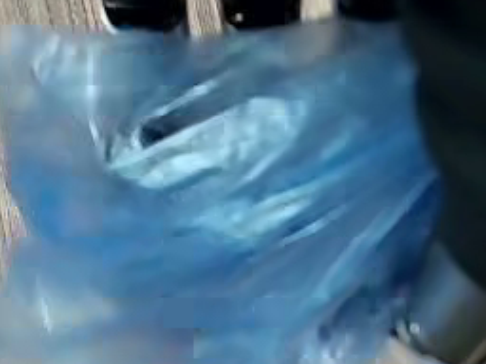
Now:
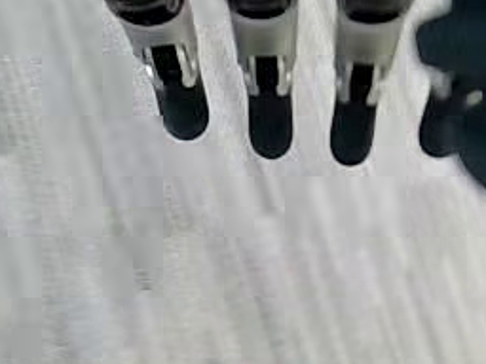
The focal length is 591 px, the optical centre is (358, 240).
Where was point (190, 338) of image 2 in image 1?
hidden
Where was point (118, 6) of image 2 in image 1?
on the gripper
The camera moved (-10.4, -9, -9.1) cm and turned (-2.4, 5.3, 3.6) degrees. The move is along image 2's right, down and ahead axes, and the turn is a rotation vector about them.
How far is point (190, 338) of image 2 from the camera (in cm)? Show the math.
Same point in image 1: hidden, so can't triangulate
Estimated depth ~ 69.1 cm
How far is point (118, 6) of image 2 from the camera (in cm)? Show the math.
Same point in image 1: it moves with the camera, so can't triangulate
Estimated depth ~ 12.2 cm
